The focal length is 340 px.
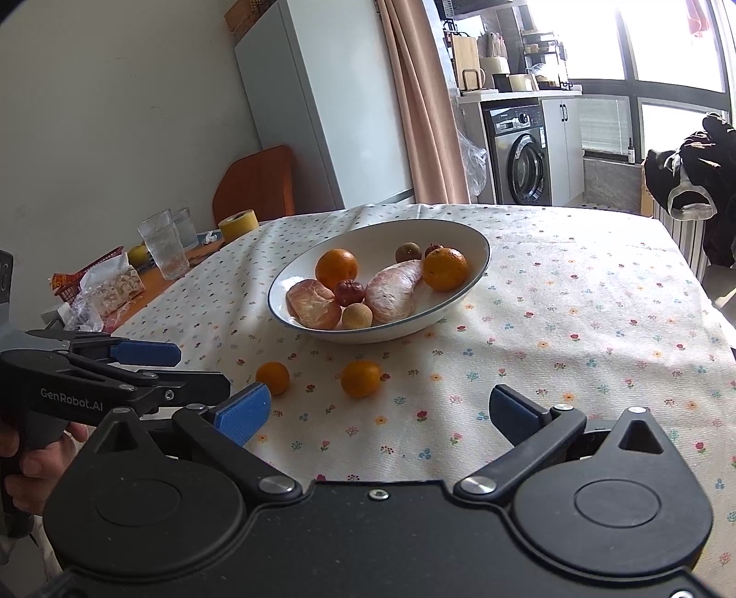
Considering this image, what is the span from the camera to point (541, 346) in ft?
0.732

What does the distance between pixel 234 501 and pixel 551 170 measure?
2.323 metres

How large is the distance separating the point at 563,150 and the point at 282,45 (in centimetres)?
191.1

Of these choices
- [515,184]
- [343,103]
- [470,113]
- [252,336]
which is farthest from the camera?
[515,184]

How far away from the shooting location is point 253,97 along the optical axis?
1211 mm

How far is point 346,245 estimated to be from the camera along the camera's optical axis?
390mm

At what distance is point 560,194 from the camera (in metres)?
2.020

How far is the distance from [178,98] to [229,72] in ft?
0.844

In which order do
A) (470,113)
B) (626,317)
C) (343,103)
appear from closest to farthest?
(626,317) < (343,103) < (470,113)

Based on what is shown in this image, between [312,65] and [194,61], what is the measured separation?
26.21 inches

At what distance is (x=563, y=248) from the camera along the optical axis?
33.2 cm

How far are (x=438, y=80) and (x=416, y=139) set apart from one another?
0.268 meters

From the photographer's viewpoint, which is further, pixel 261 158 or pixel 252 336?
pixel 261 158

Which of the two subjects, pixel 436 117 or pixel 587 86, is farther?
pixel 587 86

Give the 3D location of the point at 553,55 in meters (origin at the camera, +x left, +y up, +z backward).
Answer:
(-1.347, 1.902, -1.852)

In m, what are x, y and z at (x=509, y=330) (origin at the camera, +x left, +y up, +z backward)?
(-0.100, -0.020, -0.247)

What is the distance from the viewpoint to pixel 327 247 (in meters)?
0.387

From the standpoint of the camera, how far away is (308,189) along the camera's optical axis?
1.216 meters

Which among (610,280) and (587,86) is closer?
(610,280)

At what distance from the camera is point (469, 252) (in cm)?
31.4

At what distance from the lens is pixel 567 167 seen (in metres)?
2.006

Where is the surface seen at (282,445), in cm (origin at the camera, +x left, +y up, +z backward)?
(6.2, -9.2, -20.3)

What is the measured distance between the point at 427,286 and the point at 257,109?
1346 mm
